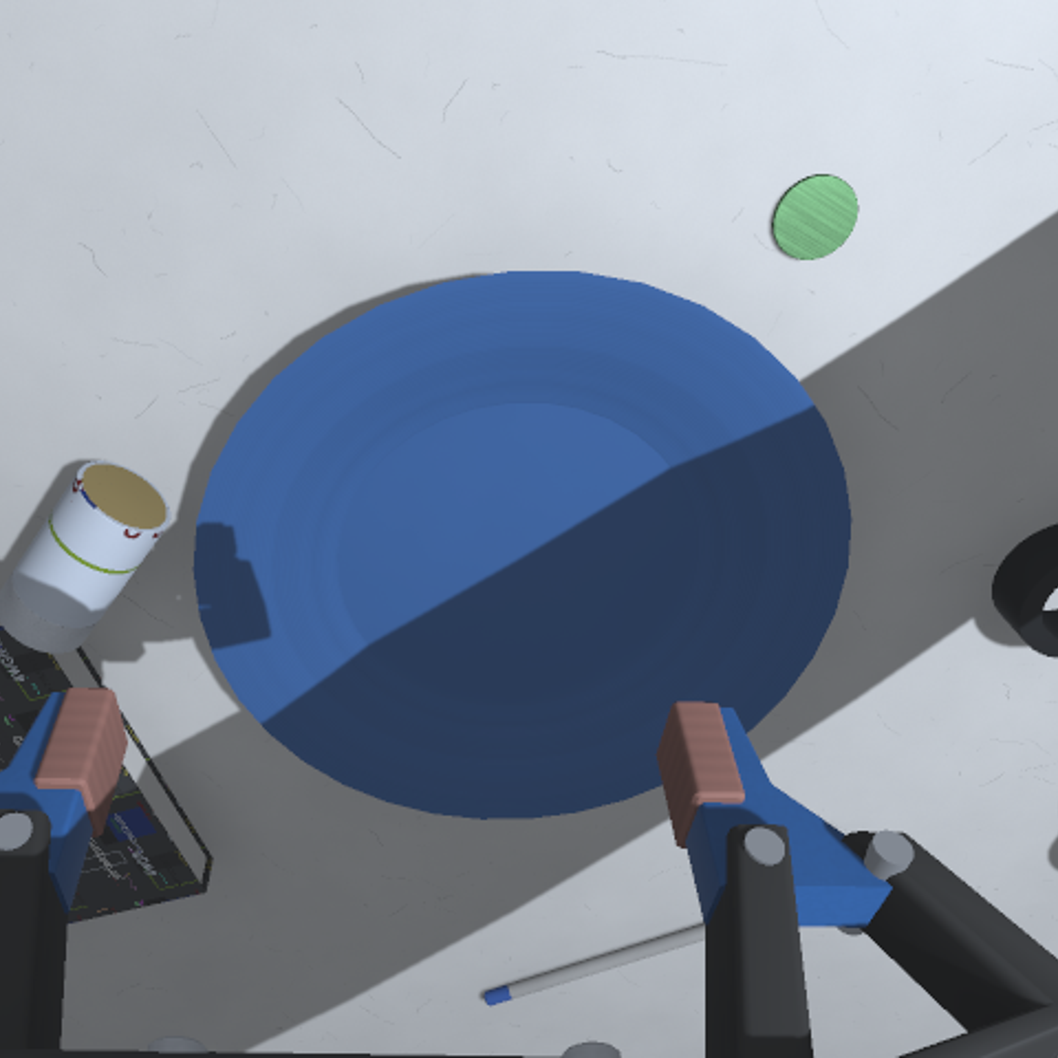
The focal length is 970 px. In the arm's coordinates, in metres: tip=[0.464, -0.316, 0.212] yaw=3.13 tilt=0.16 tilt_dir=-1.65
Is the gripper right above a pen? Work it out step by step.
Pen: at (596, 964)
Going straight down, the gripper lands at: (399, 312)
Offset right in the picture ≈ 0.104 m
Offset up in the picture ≈ -0.323 m
Picture right, in the arm's axes = (cos(yaw), sin(yaw)) = (cos(3.13), sin(3.13)) = (-1.000, 0.012)
Picture up, in the arm's axes = (-sin(yaw), cos(yaw)) = (-0.012, -1.000)
Move = offset right × picture right + offset up × picture up = 0.104 × (-1.000, 0.012) + (-0.323) × (-0.012, -1.000) = (-0.100, 0.324) m
Target = tip + move = (0.464, -0.316) + (-0.100, 0.324) = (0.364, 0.008) m
Distance to move = √((-0.100)² + 0.324²) = 0.339 m
Lined up (within 0.02 m)? 0.339 ≥ 0.02, so no
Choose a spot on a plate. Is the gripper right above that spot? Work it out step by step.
Plate: at (519, 541)
Going straight down, the gripper lands at: (399, 312)
Offset right in the picture ≈ 0.045 m
Offset up in the picture ≈ -0.086 m
Picture right, in the arm's axes = (cos(yaw), sin(yaw)) = (cos(3.13), sin(3.13)) = (-1.000, 0.012)
Picture up, in the arm's axes = (-sin(yaw), cos(yaw)) = (-0.012, -1.000)
Move = offset right × picture right + offset up × picture up = 0.045 × (-1.000, 0.012) + (-0.086) × (-0.012, -1.000) = (-0.044, 0.087) m
Target = tip + move = (0.464, -0.316) + (-0.044, 0.087) = (0.420, -0.229) m
Distance to move = √((-0.044)² + 0.087²) = 0.097 m
Lined up (within 0.02 m)? 0.097 ≥ 0.02, so no
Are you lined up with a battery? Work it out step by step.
Battery: at (82, 556)
Going straight down, the gripper lands at: (399, 312)
Offset right in the picture ≈ -0.098 m
Offset up in the picture ≈ -0.078 m
Picture right, in the arm's axes = (cos(yaw), sin(yaw)) = (cos(3.13), sin(3.13)) = (-1.000, 0.012)
Picture up, in the arm's axes = (-sin(yaw), cos(yaw)) = (-0.012, -1.000)
Move = offset right × picture right + offset up × picture up = -0.098 × (-1.000, 0.012) + (-0.078) × (-0.012, -1.000) = (0.099, 0.077) m
Target = tip + move = (0.464, -0.316) + (0.099, 0.077) = (0.563, -0.239) m
Distance to move = √(0.099² + 0.077²) = 0.125 m
Lined up (within 0.02 m)? 0.125 ≥ 0.02, so no
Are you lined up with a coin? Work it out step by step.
Coin: at (814, 217)
Going straight down, the gripper lands at: (399, 312)
Offset right in the picture ≈ 0.123 m
Offset up in the picture ≈ 0.027 m
Picture right, in the arm's axes = (cos(yaw), sin(yaw)) = (cos(3.13), sin(3.13)) = (-1.000, 0.012)
Picture up, in the arm's axes = (-sin(yaw), cos(yaw)) = (-0.012, -1.000)
Move = offset right × picture right + offset up × picture up = 0.123 × (-1.000, 0.012) + 0.027 × (-0.012, -1.000) = (-0.123, -0.026) m
Target = tip + move = (0.464, -0.316) + (-0.123, -0.026) = (0.341, -0.342) m
Distance to move = √((-0.123)² + (-0.026)²) = 0.126 m
Lined up (within 0.02 m)? 0.126 ≥ 0.02, so no
